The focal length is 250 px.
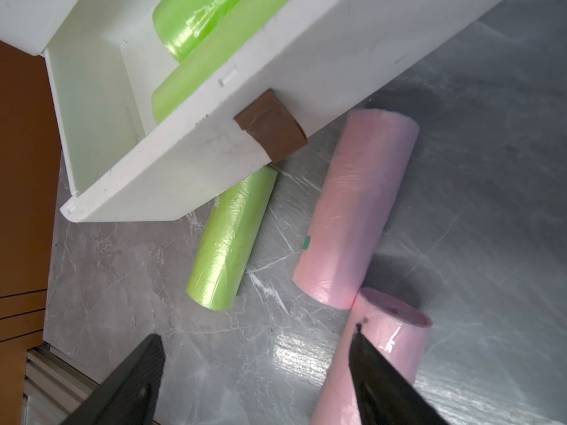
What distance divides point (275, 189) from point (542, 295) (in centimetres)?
19.3

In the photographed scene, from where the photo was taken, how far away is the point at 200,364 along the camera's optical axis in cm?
27.4

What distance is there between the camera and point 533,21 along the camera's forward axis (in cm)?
18.3

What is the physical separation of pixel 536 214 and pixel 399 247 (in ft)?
0.256

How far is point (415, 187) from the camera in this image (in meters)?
0.204

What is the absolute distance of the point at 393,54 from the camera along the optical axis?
12.6 cm

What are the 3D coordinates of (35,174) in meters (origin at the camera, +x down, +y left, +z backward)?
(-0.066, 0.468, -0.420)

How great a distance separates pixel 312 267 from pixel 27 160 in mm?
554

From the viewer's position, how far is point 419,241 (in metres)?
0.201

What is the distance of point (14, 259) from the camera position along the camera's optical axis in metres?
0.406

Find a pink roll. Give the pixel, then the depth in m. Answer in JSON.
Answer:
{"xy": [356, 214], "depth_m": 0.177}

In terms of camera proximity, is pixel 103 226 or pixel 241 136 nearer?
pixel 241 136

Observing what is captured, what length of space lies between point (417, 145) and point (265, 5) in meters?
0.150

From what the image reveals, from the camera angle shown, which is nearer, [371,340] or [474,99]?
[371,340]

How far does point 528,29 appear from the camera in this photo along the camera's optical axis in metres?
0.184

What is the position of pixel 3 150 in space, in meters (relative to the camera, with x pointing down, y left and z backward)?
(-0.099, 0.485, -0.378)

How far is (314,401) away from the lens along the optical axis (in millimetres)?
225

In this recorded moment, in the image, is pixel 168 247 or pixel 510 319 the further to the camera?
pixel 168 247
